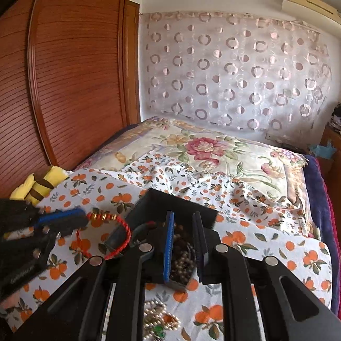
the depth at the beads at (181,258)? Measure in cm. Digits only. 20.5
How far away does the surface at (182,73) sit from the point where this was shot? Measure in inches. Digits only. 67.4
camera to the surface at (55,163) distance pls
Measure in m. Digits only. 0.761
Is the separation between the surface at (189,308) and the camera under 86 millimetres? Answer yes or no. no
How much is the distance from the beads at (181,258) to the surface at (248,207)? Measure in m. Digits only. 0.496
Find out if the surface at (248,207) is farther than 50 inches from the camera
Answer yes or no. no
